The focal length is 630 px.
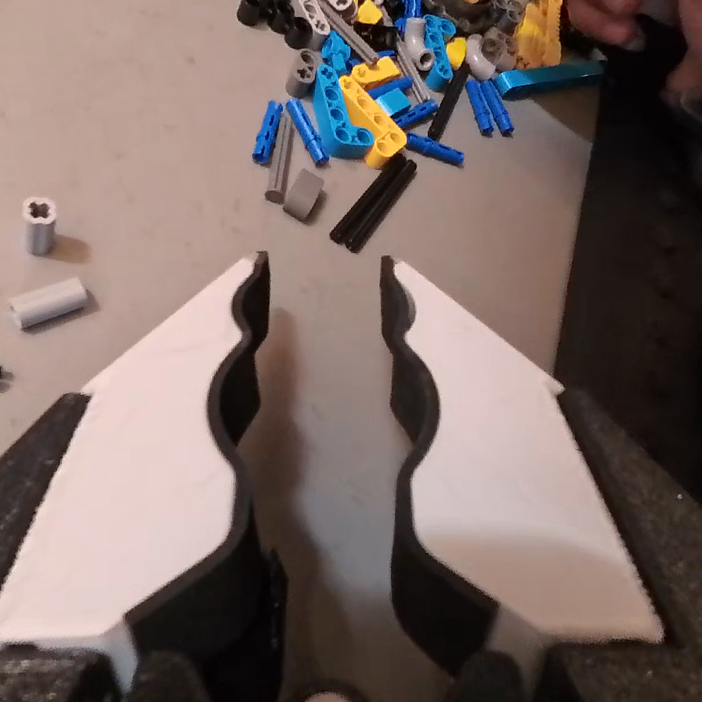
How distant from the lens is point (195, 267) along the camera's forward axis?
172 millimetres

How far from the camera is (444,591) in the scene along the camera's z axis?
0.072 m

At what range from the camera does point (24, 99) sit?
16.5 cm

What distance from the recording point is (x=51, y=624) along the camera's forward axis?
0.064 m

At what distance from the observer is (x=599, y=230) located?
0.788ft

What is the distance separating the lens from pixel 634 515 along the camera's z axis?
77mm

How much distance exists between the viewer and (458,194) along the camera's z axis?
229 millimetres

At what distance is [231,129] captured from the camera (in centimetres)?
19.3

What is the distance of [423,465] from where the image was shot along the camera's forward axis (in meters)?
0.083
